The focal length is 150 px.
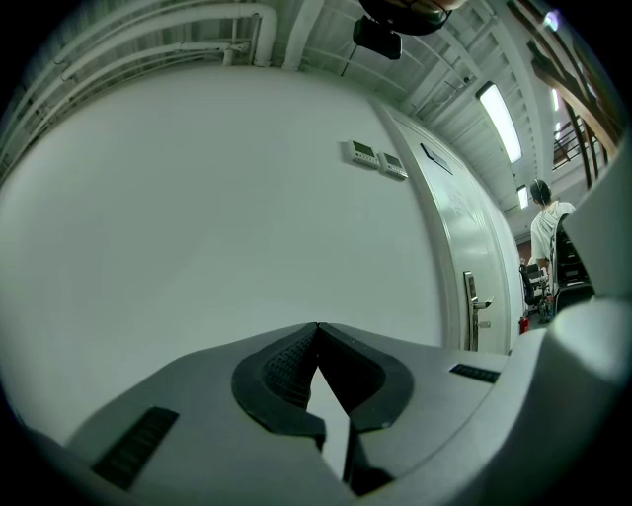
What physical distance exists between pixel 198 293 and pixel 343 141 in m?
0.496

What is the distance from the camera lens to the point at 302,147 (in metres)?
0.317

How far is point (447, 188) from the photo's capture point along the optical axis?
0.582 metres

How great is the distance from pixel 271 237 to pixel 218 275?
0.319 feet

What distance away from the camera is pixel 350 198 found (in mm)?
310

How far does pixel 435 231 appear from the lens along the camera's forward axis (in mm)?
384

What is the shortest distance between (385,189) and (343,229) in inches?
8.09

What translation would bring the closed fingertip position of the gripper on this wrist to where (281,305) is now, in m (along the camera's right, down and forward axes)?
(-0.059, 0.027, 0.097)

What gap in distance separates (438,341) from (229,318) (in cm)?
46.7

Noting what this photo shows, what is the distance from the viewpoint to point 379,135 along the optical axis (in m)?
0.477

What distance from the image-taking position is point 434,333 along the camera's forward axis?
284mm

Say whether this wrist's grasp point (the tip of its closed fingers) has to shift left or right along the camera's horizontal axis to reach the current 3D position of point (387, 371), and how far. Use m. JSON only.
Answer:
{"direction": "right", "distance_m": 0.022}

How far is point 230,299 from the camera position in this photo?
0.614 feet

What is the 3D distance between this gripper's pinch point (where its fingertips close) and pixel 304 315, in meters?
0.115

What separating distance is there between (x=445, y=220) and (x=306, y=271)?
22.72 inches

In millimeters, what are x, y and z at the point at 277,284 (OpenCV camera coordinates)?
(-58, 50, 214)

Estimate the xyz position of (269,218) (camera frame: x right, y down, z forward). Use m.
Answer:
(-0.080, -0.053, 0.239)

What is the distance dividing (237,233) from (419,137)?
115.2 cm

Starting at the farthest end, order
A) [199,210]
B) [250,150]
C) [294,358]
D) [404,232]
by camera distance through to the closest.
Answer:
[404,232] > [250,150] > [199,210] > [294,358]

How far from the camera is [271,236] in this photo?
0.759ft

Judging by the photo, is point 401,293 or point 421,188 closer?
point 401,293

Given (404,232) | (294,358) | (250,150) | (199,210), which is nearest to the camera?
(294,358)

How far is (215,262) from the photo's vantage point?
0.195m

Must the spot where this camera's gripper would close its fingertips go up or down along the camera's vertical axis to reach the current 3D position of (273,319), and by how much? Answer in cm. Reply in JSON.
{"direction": "down", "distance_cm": 4.5}

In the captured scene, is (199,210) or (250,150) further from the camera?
(250,150)

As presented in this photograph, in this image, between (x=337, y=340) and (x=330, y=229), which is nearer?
(x=337, y=340)

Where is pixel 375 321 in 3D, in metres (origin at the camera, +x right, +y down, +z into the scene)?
(0.107, 0.129, 0.245)
